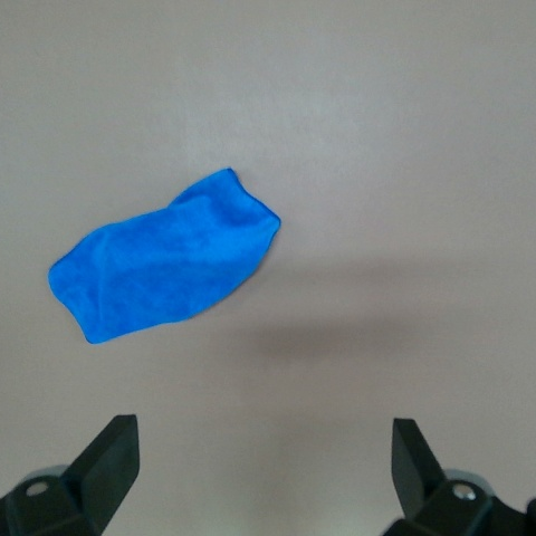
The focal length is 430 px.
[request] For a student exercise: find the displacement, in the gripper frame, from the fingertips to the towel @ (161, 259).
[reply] left 15.3 cm, then up 2.9 cm, then forward 37.2 cm
